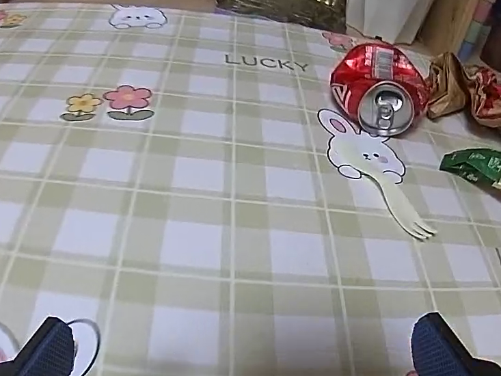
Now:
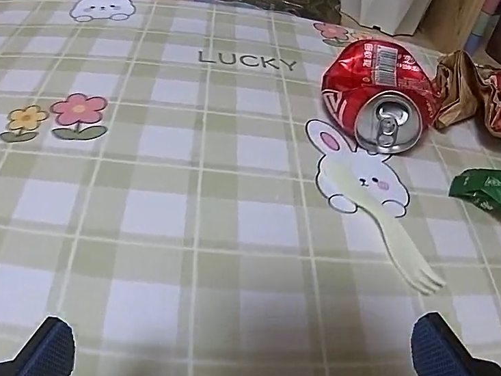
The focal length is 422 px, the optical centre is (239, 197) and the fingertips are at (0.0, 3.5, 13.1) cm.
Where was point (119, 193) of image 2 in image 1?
[169, 159]
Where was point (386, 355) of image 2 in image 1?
[389, 282]
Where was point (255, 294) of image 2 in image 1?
[281, 232]
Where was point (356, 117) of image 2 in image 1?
[359, 105]
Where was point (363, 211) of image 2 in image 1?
[367, 177]
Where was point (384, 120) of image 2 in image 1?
[382, 107]
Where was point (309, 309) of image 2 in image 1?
[325, 245]
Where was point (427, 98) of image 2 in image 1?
[419, 89]
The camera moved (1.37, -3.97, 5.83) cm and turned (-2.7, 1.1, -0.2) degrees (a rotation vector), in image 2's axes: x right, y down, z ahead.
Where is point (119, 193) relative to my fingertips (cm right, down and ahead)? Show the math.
Same point in image 1: (169, 159)
Lens distortion: small
Corrected for the turn = (169, 159) rotated by (2.7, -1.1, 0.2) degrees = (160, 138)
Disparity in y = 138 - 193 = -55 px
Pixels from centre = 138 - 197 = -59 px
Depth = (focal length * move down - pixels from centre * move ahead) / disparity = (422 * (-3.97) - (-59) * 5.83) / (-55) = (-1675.34 - (-343.97)) / (-55) = -1331.37 / (-55) = 24.2 cm
Right of the camera: about -7.0 cm
Down from the camera: about -0.2 cm
From the fingertips = (right, down, depth) - fingertips = (-7.0, -0.2, 24.2) - (0.0, 3.5, 13.1) = (-7.0, -3.7, 11.1) cm
Between the fingers? no
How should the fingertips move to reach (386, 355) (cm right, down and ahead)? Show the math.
Same point in image 1: (389, 282)
Lens distortion: too large to triangulate
Depth: about 20.2 cm
Right of the camera: about 7.8 cm
Down from the camera: about 8.3 cm
From the fingertips = (right, down, depth) - fingertips = (7.8, 8.3, 20.2) - (0.0, 3.5, 13.1) = (7.8, 4.8, 7.1) cm
Between the fingers? no
